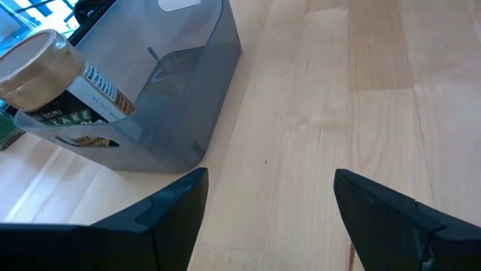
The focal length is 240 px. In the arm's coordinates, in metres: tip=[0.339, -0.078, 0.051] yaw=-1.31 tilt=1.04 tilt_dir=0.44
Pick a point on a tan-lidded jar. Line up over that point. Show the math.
Tan-lidded jar: pixel (54, 86)
Going straight down, the gripper lands at: (287, 225)
Error right in the image ≈ -0.132 m
Error up in the image ≈ 0.072 m
Image right, in the arm's axes = (cos(yaw), sin(yaw)) = (cos(-1.31), sin(-1.31)) = (0.258, -0.966)
Image up, in the arm's axes = (-sin(yaw), cos(yaw)) = (0.966, 0.258)
Move = error right · image right + error up · image up = -0.132 · (0.258, -0.966) + 0.072 · (0.966, 0.258) = (0.035, 0.146) m
Goal = tip + move = (0.339, -0.078) + (0.035, 0.146) = (0.374, 0.068) m
Length of the move = √(0.035² + 0.146²) = 0.150 m
Already lined up (within 0.02 m)? 0.150 ≥ 0.02, so no
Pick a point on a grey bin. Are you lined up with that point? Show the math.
Grey bin: pixel (164, 53)
Going straight down, the gripper lands at: (287, 225)
Error right in the image ≈ -0.137 m
Error up in the image ≈ 0.237 m
Image right, in the arm's axes = (cos(yaw), sin(yaw)) = (cos(-1.31), sin(-1.31)) = (0.258, -0.966)
Image up, in the arm's axes = (-sin(yaw), cos(yaw)) = (0.966, 0.258)
Move = error right · image right + error up · image up = -0.137 · (0.258, -0.966) + 0.237 · (0.966, 0.258) = (0.194, 0.193) m
Goal = tip + move = (0.339, -0.078) + (0.194, 0.193) = (0.533, 0.115) m
Length of the move = √(0.194² + 0.193²) = 0.274 m
Lined up (within 0.02 m)? 0.274 ≥ 0.02, so no
